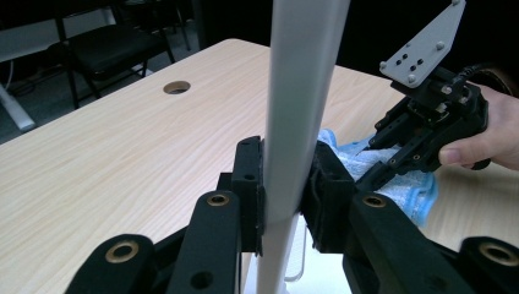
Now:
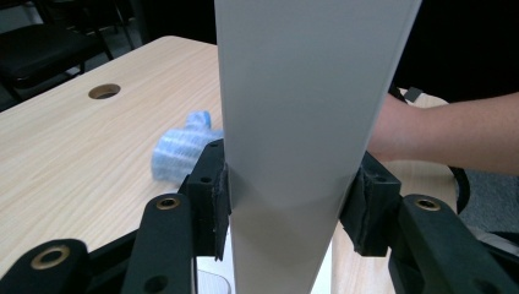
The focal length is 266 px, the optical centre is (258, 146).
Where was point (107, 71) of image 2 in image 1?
[178, 69]
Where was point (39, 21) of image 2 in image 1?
[113, 22]
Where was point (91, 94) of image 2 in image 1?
[165, 89]
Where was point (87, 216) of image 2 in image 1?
[166, 196]
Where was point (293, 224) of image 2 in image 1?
hidden
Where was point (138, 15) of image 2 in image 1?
[197, 16]
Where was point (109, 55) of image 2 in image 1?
[170, 54]
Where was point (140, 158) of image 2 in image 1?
[209, 150]
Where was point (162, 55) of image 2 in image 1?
[226, 56]
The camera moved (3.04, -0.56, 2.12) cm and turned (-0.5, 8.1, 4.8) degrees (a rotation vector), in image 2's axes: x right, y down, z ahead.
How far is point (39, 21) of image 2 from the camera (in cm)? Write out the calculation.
Match in image 1: (113, 22)
Lens distortion: small
With the camera's turn undone = (113, 22) rotated by (0.5, -8.1, -4.8) degrees = (48, 22)
Parallax in x = 48 - 39 = 9 px, too small to triangulate
Depth by eye: about 164.2 cm
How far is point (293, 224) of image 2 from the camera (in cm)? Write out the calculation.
Match in image 1: hidden, so can't triangulate
Depth by eye: about 9.6 cm
